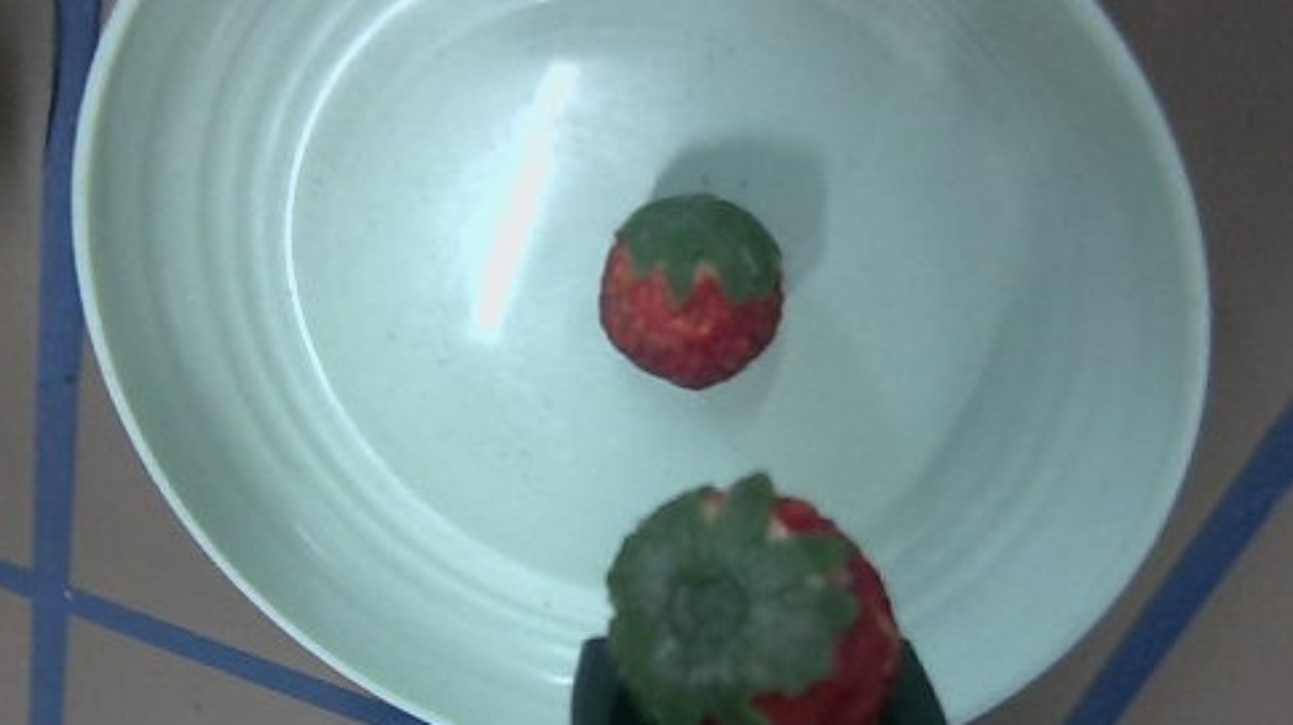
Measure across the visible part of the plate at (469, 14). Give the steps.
Real size ≈ 19.0 cm
Opposite edges: (78, 263), (1203, 263)
Apparent size = 1203 - 78 = 1125 px
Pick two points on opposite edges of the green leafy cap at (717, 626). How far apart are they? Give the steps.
Real size ≈ 2.6 cm
Opposite edges: (643, 718), (796, 532)
Apparent size = √((796 - 643)² + (718 - 532)²) = 241 px
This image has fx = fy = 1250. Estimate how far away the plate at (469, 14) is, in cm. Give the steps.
Distance = focal length · real size / apparent size = 1250 · 19.0 / 1125 = 21.1 cm
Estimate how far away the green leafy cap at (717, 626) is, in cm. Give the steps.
Distance = focal length · real size / apparent size = 1250 · 2.6 / 241 = 13.5 cm
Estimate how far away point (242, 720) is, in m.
0.325
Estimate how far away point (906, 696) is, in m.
0.137
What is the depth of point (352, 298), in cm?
24.3
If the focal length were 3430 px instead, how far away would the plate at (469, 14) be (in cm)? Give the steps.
Distance = focal length · real size / apparent size = 3430 · 19.0 / 1125 = 57.9 cm
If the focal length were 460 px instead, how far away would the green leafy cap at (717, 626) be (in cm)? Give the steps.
Distance = focal length · real size / apparent size = 460 · 2.6 / 241 = 5.0 cm
